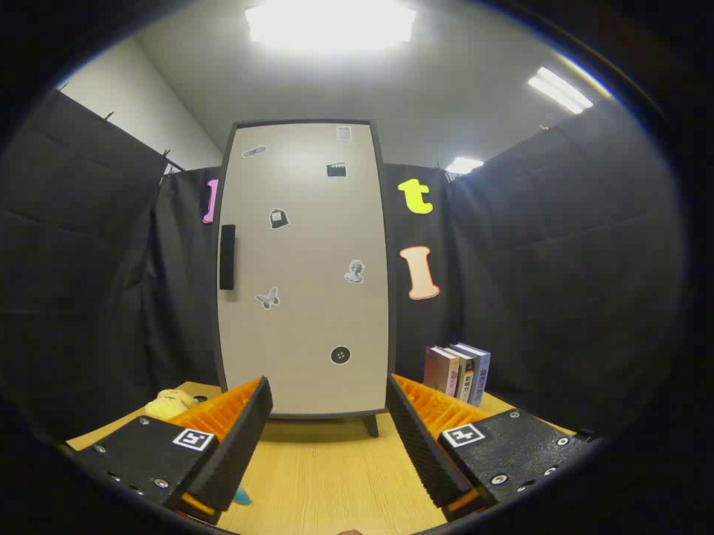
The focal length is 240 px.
Say the depth of the dark vertical handle at pixel (227, 256). Reply in plain English. It's about 425 mm away.
Using depth, how far is the cabinet at pixel (304, 267) from the short dark leg at pixel (372, 425)? Reply in plain English. About 521 mm, straight-line.
If I'm looking through this camera, how far away is the short dark leg at pixel (372, 425)? Reply in plain English. That's 534 mm.
